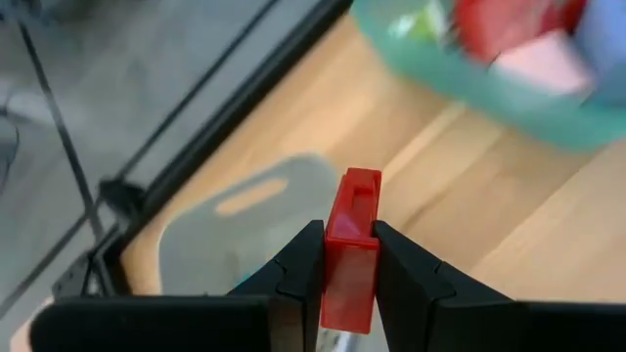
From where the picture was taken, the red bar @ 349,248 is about 90 mm away.
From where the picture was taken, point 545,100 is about 165 mm away.
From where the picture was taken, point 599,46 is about 175 mm away.
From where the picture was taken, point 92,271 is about 325 mm away.
